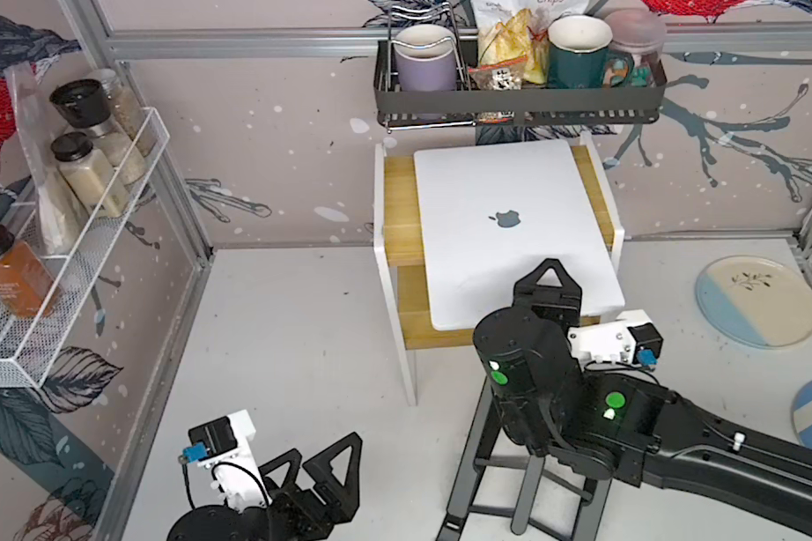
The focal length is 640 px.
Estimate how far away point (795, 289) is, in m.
1.159
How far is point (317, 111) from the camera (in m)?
1.083
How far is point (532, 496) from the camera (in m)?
0.864
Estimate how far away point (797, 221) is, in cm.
126.7
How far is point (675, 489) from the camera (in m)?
0.503
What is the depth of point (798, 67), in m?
1.025
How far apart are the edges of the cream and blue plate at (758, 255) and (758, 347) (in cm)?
18.9
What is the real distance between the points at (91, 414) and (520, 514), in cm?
63.9
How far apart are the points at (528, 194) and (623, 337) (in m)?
0.263
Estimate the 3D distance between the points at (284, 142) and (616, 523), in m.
0.820
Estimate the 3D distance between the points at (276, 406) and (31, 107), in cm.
51.6
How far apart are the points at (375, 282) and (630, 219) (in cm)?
64.7
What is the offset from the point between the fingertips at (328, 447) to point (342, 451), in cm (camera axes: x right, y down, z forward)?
2.6, -0.9, -5.6
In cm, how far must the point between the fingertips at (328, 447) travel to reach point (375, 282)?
20.2
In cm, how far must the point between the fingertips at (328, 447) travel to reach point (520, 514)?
31.3
